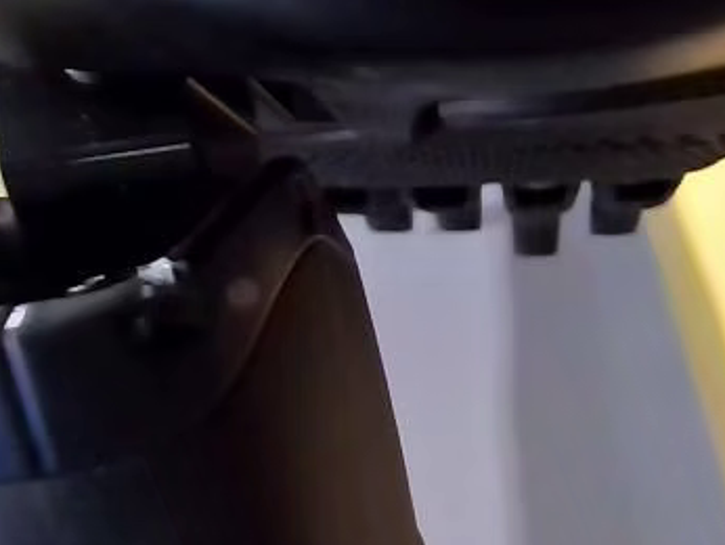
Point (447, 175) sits 88 millimetres from the camera.
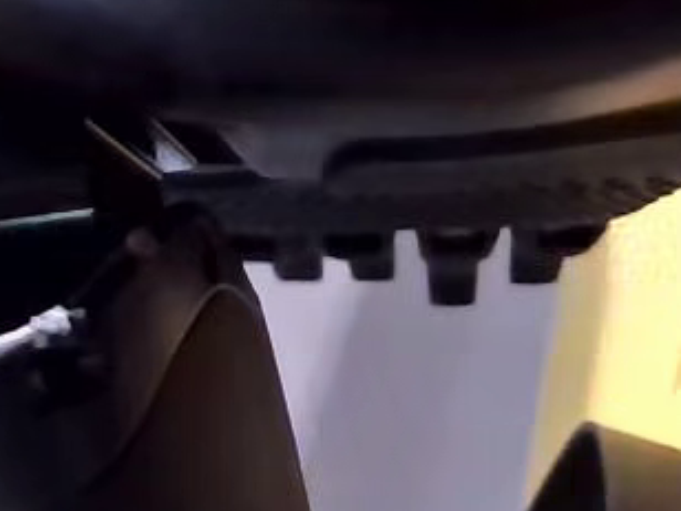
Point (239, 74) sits 60 millimetres from the camera.
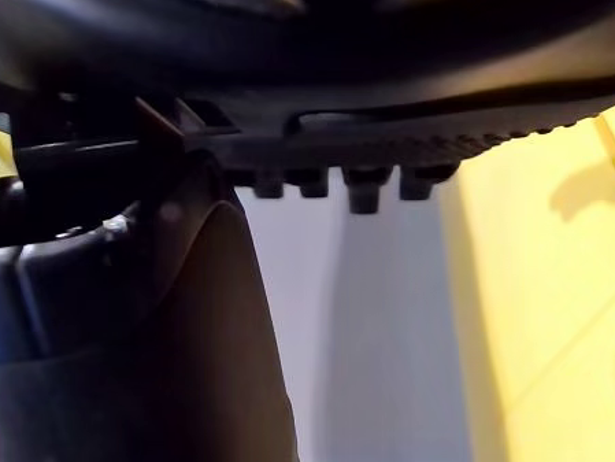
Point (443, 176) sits 97 millimetres from the camera.
